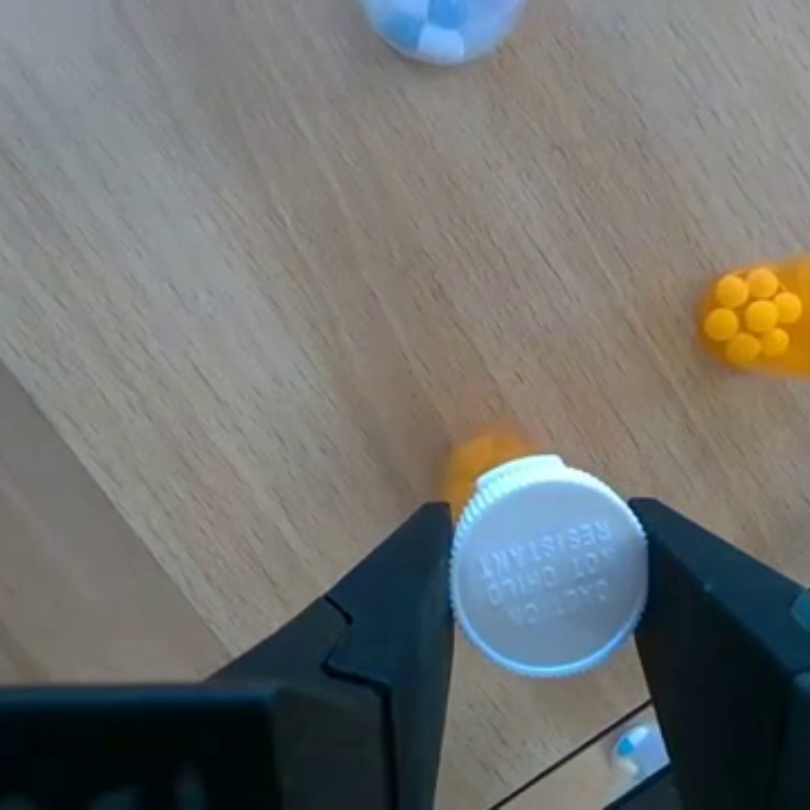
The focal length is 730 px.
Do you know how wide the white cap at (550,550) is? Answer: around 1.0 in
